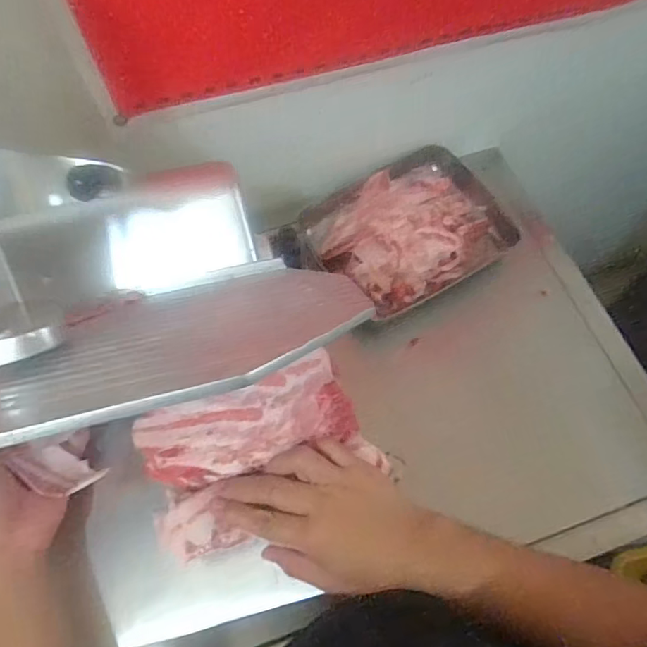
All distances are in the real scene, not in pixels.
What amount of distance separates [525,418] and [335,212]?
0.478 metres

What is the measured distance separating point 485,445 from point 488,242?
36.9 cm

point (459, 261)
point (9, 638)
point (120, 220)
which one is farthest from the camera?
point (459, 261)

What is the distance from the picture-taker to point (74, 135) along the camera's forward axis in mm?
647

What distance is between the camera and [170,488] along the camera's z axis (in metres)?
0.480

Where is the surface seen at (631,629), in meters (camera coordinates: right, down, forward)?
(0.220, 0.218, 0.378)

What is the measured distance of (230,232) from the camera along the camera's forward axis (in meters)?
0.560

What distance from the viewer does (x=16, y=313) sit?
1.437 feet

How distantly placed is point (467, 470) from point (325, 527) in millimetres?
649

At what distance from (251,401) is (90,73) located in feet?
1.461

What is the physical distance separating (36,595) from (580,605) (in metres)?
0.405

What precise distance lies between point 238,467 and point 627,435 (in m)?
0.596

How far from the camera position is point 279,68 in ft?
2.312

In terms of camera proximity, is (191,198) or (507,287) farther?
(507,287)

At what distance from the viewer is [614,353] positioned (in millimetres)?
768

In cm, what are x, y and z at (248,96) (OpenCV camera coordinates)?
(-10.2, -30.8, 71.8)

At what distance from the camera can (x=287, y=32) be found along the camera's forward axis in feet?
2.211

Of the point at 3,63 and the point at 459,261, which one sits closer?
the point at 3,63

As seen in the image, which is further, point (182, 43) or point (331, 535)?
point (182, 43)

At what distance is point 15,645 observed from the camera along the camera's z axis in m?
0.370

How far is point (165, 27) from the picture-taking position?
2.042 feet

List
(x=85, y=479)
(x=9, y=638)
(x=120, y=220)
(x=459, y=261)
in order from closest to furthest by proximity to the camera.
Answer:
(x=9, y=638) → (x=85, y=479) → (x=120, y=220) → (x=459, y=261)

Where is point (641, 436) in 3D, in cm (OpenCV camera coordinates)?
(44.3, 15.8, 73.9)
